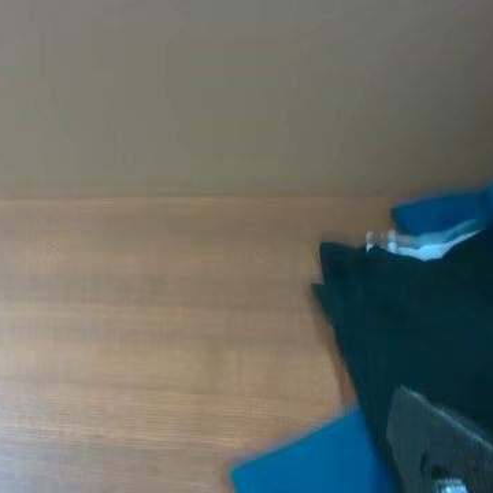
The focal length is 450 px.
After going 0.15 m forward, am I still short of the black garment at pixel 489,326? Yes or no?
yes
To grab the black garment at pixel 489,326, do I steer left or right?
right
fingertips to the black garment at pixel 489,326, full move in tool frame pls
right by 0.244 m, down by 0.137 m and forward by 0.227 m
